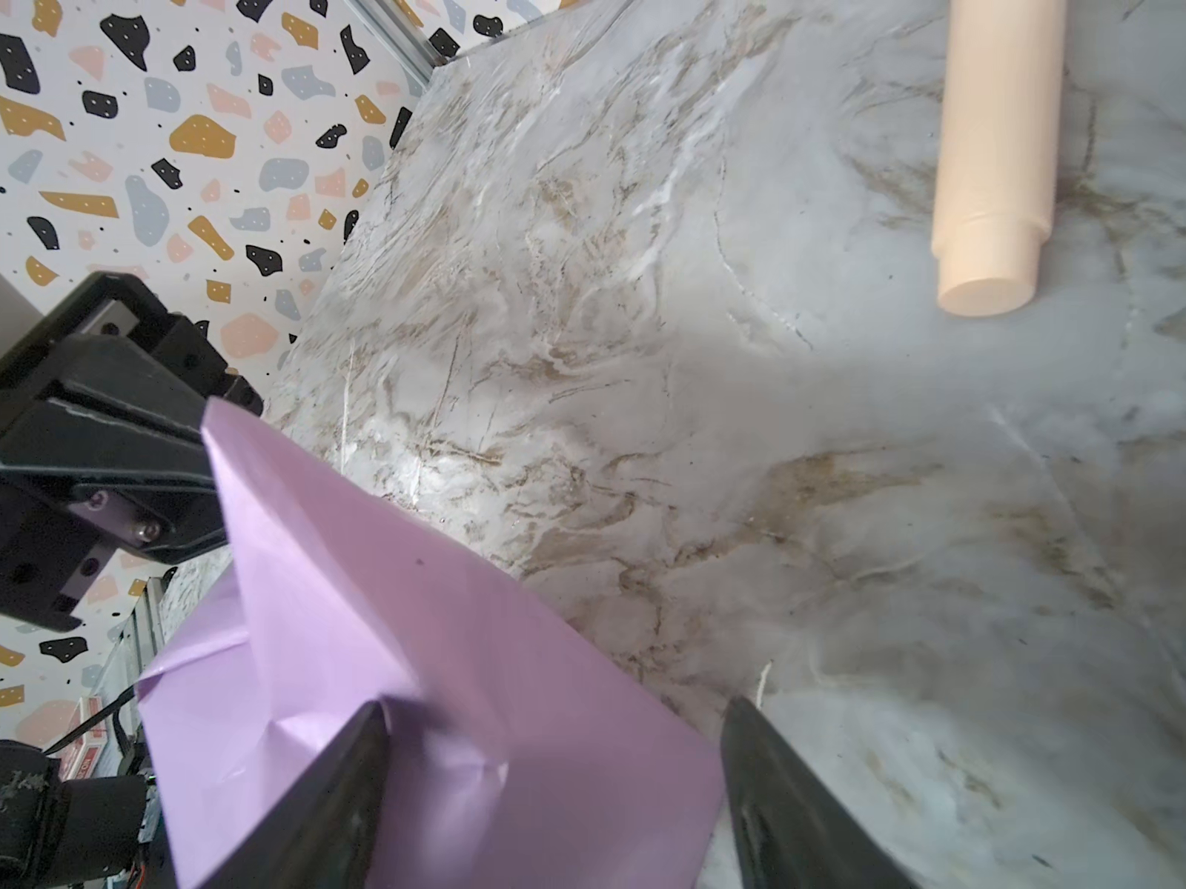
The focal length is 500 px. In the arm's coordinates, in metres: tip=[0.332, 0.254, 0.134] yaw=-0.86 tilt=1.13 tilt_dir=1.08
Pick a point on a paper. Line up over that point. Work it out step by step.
Paper: at (393, 616)
Spot straight below the gripper: (549, 724)
Gap right in the picture ≈ -0.015 m
Gap up in the picture ≈ 0.017 m
Picture right, in the arm's axes = (cos(yaw), sin(yaw)) = (cos(-0.86), sin(-0.86)) = (0.652, -0.758)
Picture up, in the arm's axes = (-sin(yaw), cos(yaw)) = (0.758, 0.652)
Move = gap right × picture right + gap up × picture up = -0.015 × (0.652, -0.758) + 0.017 × (0.758, 0.652) = (0.003, 0.022) m
Target = tip + move = (0.332, 0.254) + (0.003, 0.022) = (0.335, 0.276) m
Length of the move = √(0.003² + 0.022²) = 0.022 m
Lined up to begin with (within 0.02 m)? 0.022 ≥ 0.02, so no
